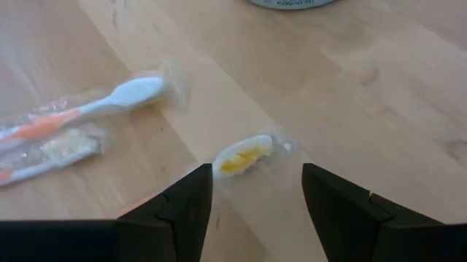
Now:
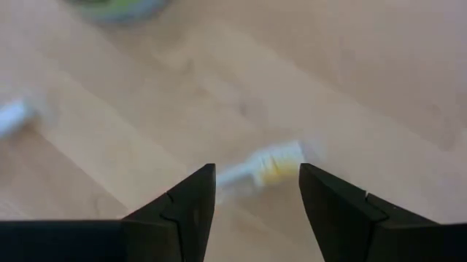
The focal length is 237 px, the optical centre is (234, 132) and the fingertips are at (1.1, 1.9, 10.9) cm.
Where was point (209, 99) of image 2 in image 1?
[399, 125]
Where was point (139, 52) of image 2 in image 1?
[305, 47]
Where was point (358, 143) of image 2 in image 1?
out of view
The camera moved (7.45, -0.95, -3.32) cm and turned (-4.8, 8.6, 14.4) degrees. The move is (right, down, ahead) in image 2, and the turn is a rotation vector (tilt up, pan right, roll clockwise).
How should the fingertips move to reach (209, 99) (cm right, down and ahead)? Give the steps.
Same point in image 1: (399, 125)
Lens distortion: small
With the camera's turn undone = (399, 125) rotated by (4.8, -8.6, -14.4) degrees = (344, 73)
Parallax in x = 344 - 209 = 135 px
Pixels from centre = 344 - 234 = 110 px
Depth = (focal length × move right - pixels from centre × move ahead) / parallax = (237 × 7.45 - 110 × (-3.32)) / 135 = (1765.65 - (-365.2)) / 135 = 2130.85 / 135 = 15.8 cm
Right of the camera = (x - centre x) × depth / focal length = (209 - 234) × 15.8 / 237 = -1.7 cm
Down from the camera = (y - centre y) × depth / focal length = (99 - 132) × 15.8 / 237 = -2.2 cm
From the fingertips = (right, down, depth) - fingertips = (-1.7, -2.2, 15.8) - (1.1, 1.9, 10.9) = (-2.8, -4.1, 4.9) cm
If I closed now, would that point be between the fingertips? no
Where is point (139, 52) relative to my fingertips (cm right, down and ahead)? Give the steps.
Same point in image 1: (305, 47)
Lens distortion: small
With the camera's turn undone = (305, 47) rotated by (4.8, -8.6, -14.4) degrees = (244, 16)
Parallax in x = 244 - 139 = 105 px
Pixels from centre = 244 - 234 = 10 px
Depth = (focal length × move right - pixels from centre × move ahead) / parallax = (237 × 7.45 - 10 × (-3.32)) / 105 = (1765.65 - (-33.2)) / 105 = 1798.85 / 105 = 17.1 cm
Right of the camera = (x - centre x) × depth / focal length = (139 - 234) × 17.1 / 237 = -6.9 cm
Down from the camera = (y - centre y) × depth / focal length = (52 - 132) × 17.1 / 237 = -5.8 cm
From the fingertips = (right, down, depth) - fingertips = (-6.9, -5.8, 17.1) - (1.1, 1.9, 10.9) = (-8.0, -7.7, 6.2) cm
If I closed now, would that point be between the fingertips? no
